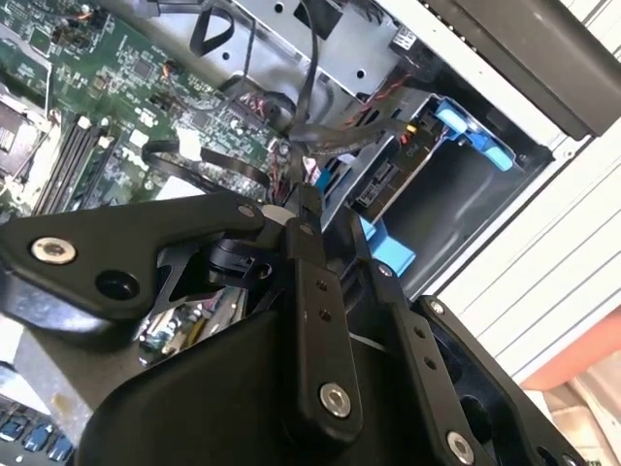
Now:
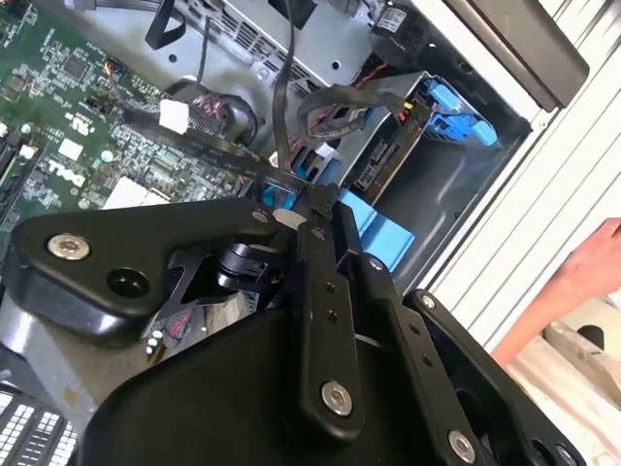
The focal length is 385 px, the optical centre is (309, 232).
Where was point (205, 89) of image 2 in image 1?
[254, 85]
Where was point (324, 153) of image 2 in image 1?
[347, 160]
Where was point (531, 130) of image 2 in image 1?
[553, 159]
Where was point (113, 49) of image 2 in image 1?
[175, 49]
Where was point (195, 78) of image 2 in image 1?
[244, 75]
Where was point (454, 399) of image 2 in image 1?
on the gripper
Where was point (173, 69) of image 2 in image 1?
[226, 66]
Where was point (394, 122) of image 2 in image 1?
[397, 144]
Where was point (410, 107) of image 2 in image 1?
[414, 130]
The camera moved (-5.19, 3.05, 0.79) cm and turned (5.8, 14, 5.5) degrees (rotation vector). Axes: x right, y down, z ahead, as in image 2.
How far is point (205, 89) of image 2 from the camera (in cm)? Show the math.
Match in image 1: (254, 85)
Lens distortion: small
Corrected for the turn = (254, 85) rotated by (-5.8, -14, -5.5) degrees = (143, 130)
Parallax in x = 143 − 205 = -62 px
Pixels from centre = 143 − 309 = -166 px
Depth = (focal length × move right − pixels from centre × move ahead) / parallax = (385 × (-5.19) − (-166) × 0.79) / (-62) = (-1998.15 − (-131.14)) / (-62) = -1867.01 / (-62) = 30.1 cm
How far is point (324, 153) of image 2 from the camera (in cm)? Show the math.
Match in image 1: (347, 160)
Lens distortion: small
Corrected for the turn = (347, 160) rotated by (-5.8, -14, -5.5) degrees = (247, 201)
Parallax in x = 247 − 324 = -77 px
Pixels from centre = 247 − 309 = -62 px
Depth = (focal length × move right − pixels from centre × move ahead) / parallax = (385 × (-5.19) − (-62) × 0.79) / (-77) = (-1998.15 − (-48.98)) / (-77) = -1949.17 / (-77) = 25.3 cm
